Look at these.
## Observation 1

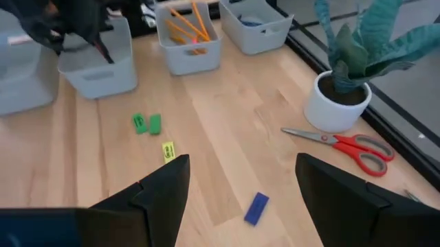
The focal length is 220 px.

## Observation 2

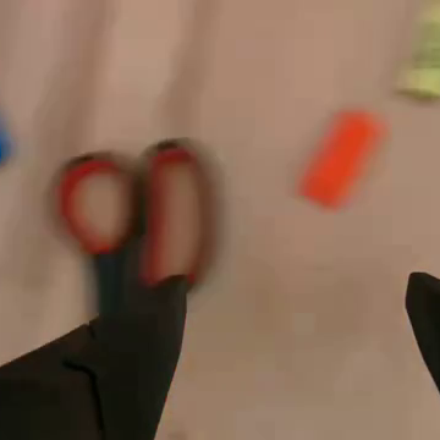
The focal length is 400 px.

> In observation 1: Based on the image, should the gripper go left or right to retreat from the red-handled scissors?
left
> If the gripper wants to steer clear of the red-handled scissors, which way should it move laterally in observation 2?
right
